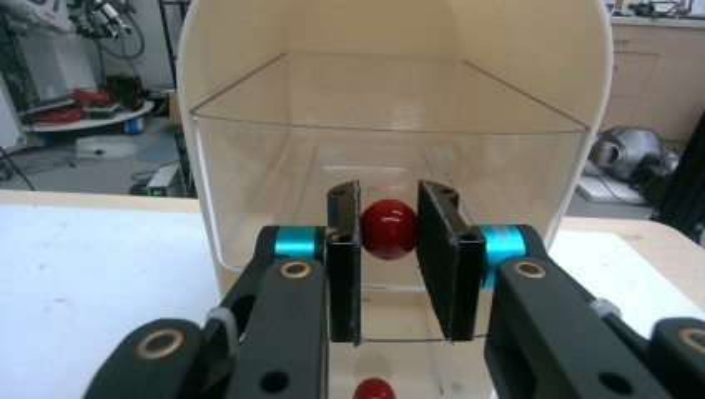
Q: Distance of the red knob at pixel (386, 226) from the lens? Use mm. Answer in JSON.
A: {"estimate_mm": 92}
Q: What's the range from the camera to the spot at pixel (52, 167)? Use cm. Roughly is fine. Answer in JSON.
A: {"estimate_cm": 179}
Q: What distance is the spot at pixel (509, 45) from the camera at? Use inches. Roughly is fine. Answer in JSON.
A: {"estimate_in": 7}
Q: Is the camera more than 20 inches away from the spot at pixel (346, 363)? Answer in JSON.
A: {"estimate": false}
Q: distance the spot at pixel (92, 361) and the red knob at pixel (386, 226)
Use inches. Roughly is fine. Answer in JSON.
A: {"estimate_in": 8}
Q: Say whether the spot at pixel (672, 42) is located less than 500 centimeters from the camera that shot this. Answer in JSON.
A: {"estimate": true}
